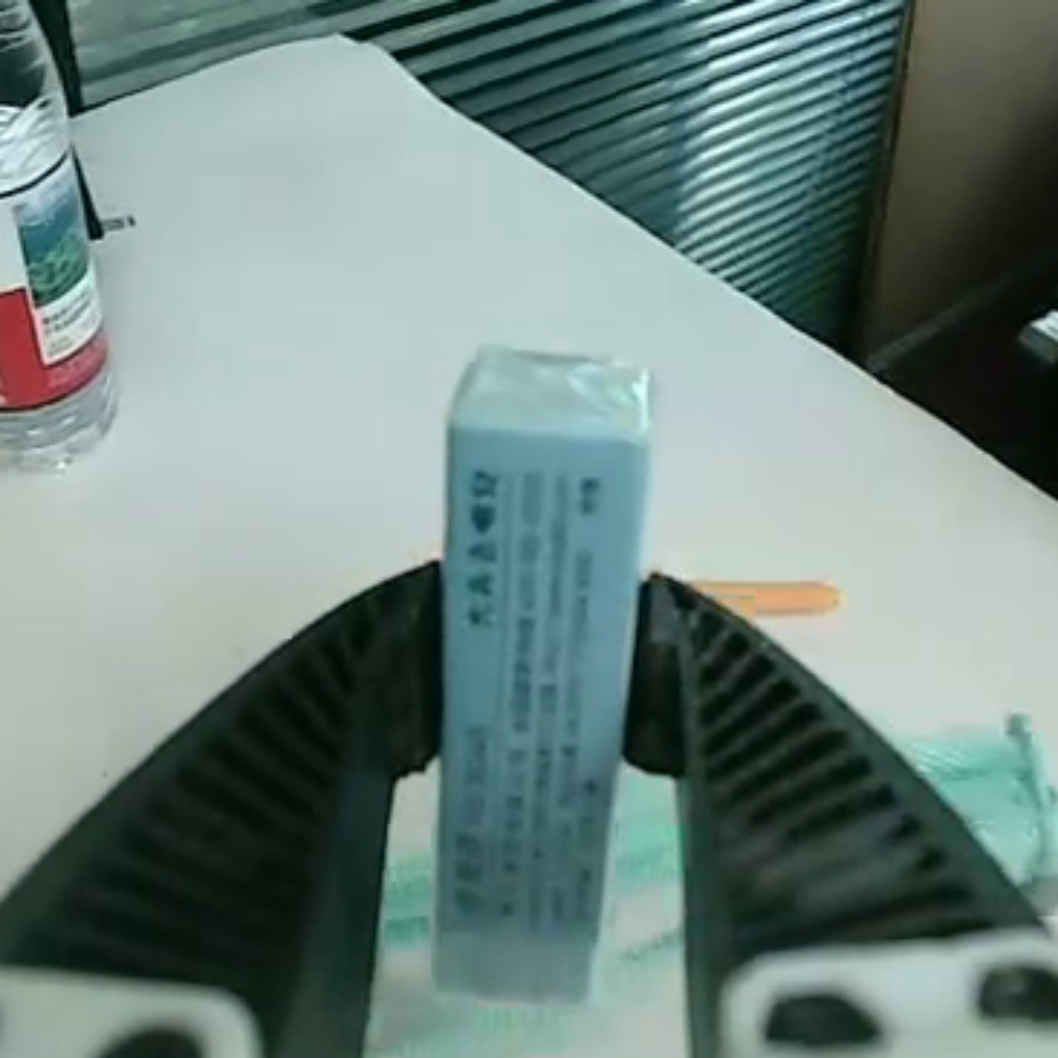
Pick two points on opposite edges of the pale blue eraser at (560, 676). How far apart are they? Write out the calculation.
True size ~ 1.8 cm
Endpoints: (442, 673), (627, 678)
Size in the image = sqrt((627 - 442)**2 + (678 - 673)**2) = 185 px
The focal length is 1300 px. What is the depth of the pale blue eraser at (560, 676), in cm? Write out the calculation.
Distance = focal length * true size / size in the image = 1300 * 1.8 / 185 = 12.6 cm
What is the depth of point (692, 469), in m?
0.54
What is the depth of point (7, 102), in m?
0.41
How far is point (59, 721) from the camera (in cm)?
41.7
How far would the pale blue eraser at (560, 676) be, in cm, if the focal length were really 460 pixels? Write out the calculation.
Distance = focal length * true size / size in the image = 460 * 1.8 / 185 = 4.5 cm
